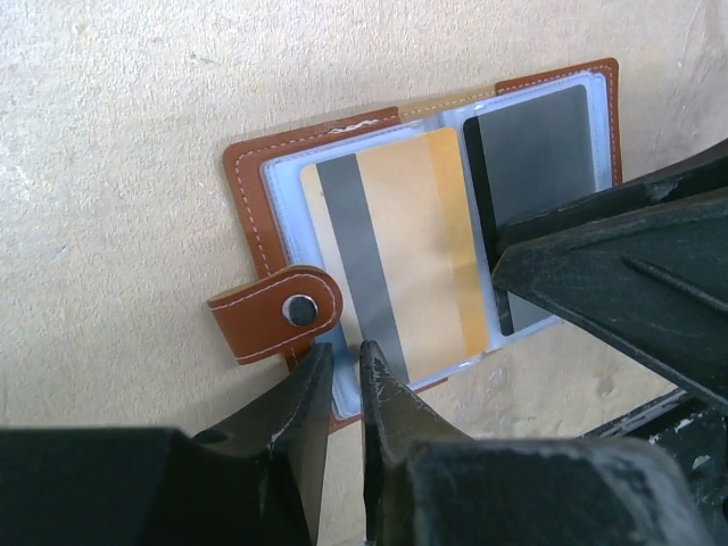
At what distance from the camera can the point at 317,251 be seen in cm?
13.9

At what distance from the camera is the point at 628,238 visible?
0.12 metres

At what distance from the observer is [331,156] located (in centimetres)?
13.4

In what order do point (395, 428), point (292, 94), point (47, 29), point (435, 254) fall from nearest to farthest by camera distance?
point (395, 428) → point (47, 29) → point (292, 94) → point (435, 254)

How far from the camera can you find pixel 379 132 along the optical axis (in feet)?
0.46

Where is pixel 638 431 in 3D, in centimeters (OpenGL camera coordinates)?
(15.4, -8.8, -25.0)

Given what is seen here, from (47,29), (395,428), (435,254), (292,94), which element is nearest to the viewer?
(395,428)

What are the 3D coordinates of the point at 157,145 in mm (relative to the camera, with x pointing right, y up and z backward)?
(-58, 36, -120)

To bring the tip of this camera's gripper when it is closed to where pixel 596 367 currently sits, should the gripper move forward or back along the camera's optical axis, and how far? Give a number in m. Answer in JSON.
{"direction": "forward", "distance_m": 0.074}

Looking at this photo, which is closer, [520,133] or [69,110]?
[69,110]

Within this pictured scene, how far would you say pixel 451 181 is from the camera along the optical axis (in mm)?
149

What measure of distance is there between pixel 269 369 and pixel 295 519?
0.08 meters

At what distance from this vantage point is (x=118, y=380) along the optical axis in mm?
129

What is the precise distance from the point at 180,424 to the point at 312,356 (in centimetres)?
5.2

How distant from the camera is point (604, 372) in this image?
8.88 inches

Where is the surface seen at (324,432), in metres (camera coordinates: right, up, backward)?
(-0.012, -0.041, -0.115)

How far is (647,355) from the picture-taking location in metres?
0.12

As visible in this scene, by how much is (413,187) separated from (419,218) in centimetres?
1.1

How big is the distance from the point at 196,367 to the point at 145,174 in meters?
0.06

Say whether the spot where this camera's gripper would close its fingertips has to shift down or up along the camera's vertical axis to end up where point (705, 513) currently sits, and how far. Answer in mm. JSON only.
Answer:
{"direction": "down", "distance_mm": 131}

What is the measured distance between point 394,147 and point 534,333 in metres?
0.11

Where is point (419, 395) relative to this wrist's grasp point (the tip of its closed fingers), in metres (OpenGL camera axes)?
(0.028, -0.023, -0.030)

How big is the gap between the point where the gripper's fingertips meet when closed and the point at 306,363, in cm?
3.0

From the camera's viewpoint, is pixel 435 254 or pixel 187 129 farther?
pixel 435 254

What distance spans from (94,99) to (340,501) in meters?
0.16

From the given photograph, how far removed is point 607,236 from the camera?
0.12m

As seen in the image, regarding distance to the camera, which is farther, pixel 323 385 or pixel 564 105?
pixel 564 105
